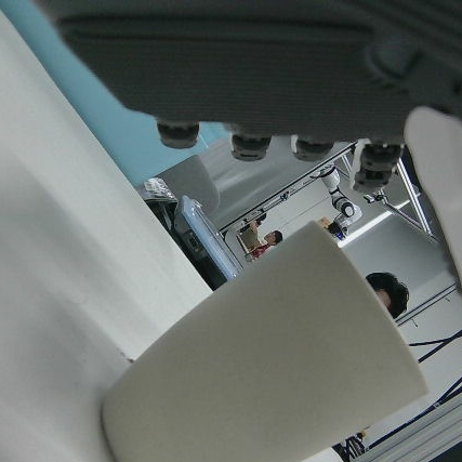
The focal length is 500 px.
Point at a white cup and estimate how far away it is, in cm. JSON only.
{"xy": [291, 359], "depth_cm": 16.0}
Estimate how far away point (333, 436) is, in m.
0.169
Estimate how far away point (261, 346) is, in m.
0.163
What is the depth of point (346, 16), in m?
0.072
